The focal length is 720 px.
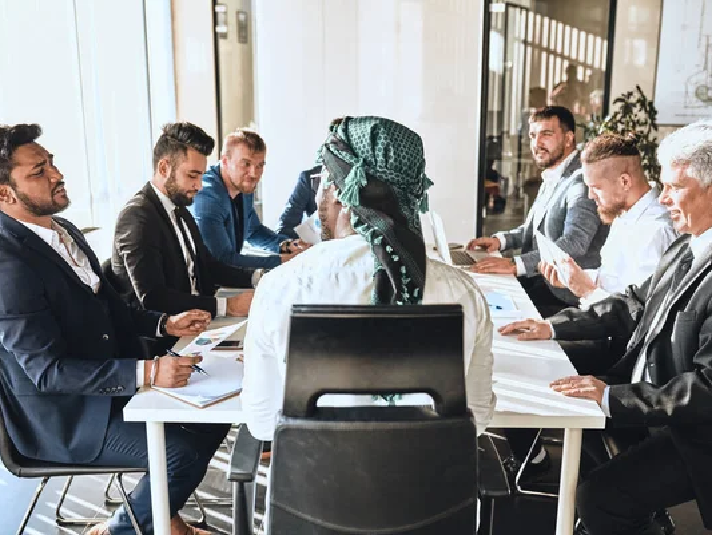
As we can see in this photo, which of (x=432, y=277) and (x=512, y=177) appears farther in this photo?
(x=512, y=177)

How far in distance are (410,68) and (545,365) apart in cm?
404

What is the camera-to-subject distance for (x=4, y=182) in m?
2.29

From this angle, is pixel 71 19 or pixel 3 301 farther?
pixel 71 19

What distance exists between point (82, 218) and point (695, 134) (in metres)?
4.10

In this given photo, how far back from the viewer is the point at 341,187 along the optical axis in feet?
5.08

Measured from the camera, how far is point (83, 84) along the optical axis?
4.96m

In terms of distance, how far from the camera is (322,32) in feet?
19.0

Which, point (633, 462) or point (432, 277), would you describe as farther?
point (633, 462)

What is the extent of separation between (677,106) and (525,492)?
14.7ft

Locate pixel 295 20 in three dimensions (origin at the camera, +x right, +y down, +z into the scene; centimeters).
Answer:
(-48, -195, 574)

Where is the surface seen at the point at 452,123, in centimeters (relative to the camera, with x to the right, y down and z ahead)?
(78, -117, 587)

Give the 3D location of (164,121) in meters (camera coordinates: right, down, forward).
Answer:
(-1.63, -1.25, 6.20)

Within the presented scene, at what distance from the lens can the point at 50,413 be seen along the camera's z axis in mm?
2230

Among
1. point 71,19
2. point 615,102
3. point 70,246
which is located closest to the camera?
point 70,246

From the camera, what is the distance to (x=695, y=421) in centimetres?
202

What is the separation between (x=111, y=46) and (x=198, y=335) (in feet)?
11.5

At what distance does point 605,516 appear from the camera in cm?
215

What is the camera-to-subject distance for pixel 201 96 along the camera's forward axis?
248 inches

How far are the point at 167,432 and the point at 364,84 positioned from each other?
4118mm

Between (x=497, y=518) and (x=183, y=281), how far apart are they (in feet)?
5.15

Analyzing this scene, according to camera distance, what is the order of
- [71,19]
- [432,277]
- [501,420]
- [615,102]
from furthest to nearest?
[615,102] → [71,19] → [501,420] → [432,277]

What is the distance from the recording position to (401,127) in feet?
5.08
